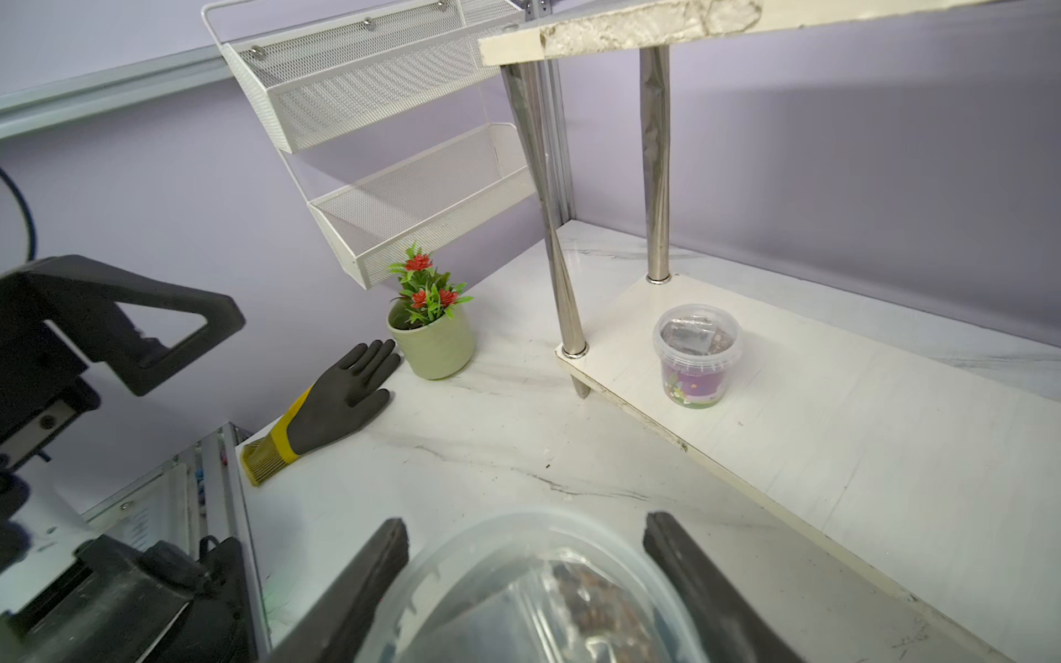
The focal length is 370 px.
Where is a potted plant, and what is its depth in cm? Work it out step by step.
Position in the image: (432, 335)
Opposite edges: (425, 254), (435, 379)
Size in pixels = √((435 − 425)² + (379 − 254)²) = 125 px
True size ≈ 16.3 cm
Depth = focal length × true size ÷ size in pixels = 370 × 16.3 ÷ 125 = 48.2 cm
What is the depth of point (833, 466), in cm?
27.5
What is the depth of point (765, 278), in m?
0.54
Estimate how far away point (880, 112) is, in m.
0.41
